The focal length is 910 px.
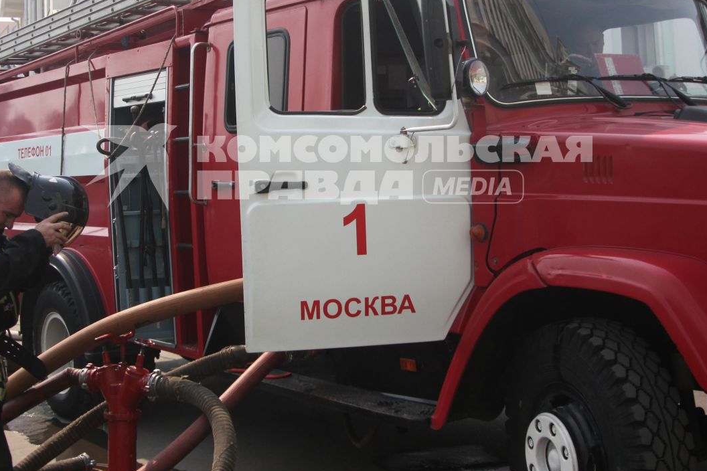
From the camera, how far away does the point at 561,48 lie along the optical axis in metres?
4.27

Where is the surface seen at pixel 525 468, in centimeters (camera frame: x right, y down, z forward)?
(72, 98, 393)

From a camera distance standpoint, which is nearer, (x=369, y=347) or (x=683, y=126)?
(x=683, y=126)

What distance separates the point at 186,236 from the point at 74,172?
1469mm

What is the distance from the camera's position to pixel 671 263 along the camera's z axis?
136 inches

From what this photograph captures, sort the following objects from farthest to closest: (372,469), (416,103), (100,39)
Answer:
(100,39) > (372,469) > (416,103)

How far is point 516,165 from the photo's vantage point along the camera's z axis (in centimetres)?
401

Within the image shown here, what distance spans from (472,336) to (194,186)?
223 centimetres

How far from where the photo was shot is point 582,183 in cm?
379

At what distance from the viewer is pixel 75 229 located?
14.2 feet

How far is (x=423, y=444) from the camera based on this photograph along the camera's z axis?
6.00 m

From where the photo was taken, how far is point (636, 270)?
136 inches

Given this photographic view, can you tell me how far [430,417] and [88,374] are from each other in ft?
5.36

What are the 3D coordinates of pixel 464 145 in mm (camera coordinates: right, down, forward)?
(506, -412, 4136)

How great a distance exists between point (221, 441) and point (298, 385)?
1001 millimetres

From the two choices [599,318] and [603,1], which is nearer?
[599,318]

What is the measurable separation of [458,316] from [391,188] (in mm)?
668

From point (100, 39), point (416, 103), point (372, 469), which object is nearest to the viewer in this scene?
point (416, 103)

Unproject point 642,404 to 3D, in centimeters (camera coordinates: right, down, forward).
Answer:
(107, 62, 347)

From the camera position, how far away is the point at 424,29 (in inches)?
150

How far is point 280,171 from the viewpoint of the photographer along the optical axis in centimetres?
403

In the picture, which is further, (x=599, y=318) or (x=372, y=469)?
(x=372, y=469)

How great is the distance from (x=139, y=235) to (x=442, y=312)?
268cm
